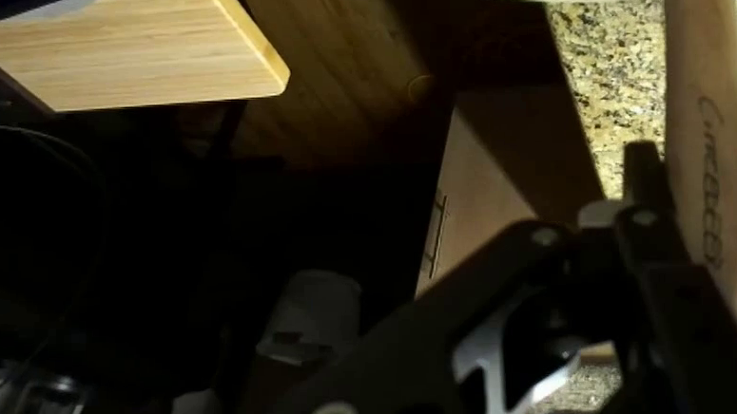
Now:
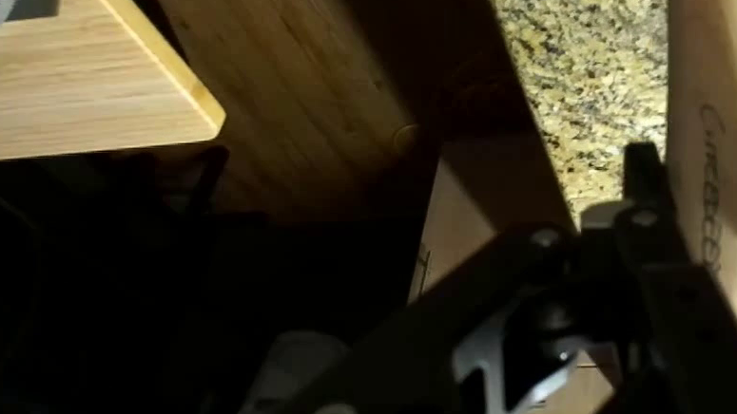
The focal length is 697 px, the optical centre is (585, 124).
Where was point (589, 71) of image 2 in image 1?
[619, 41]
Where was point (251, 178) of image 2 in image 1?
[269, 124]
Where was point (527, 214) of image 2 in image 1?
[548, 162]
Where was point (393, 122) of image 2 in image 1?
[407, 72]
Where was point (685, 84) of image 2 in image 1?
moved
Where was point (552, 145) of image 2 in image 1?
[583, 104]
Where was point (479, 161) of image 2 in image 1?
[492, 111]
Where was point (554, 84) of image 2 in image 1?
[588, 51]
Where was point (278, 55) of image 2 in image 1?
[296, 5]
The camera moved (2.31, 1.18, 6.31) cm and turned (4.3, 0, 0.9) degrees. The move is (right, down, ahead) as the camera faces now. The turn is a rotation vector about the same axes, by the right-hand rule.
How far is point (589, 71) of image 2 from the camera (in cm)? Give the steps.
Match in image 1: (619, 41)
Lens distortion: small
Corrected for the turn = (619, 41) rotated by (-4.3, 0, -0.9) degrees = (618, 93)
Parallax in x = 618 − 589 = 29 px
Pixels from centre = 618 − 585 = 33 px
Depth = (focal length × move right − pixels from centre × move ahead) / parallax = (697 × 2.31 − 33 × 6.31) / 29 = (1610.07 − 208.23) / 29 = 1401.84 / 29 = 48.3 cm
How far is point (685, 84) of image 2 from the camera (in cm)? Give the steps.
Match in image 1: it moved, so can't triangulate
Depth ≈ 15.7 cm
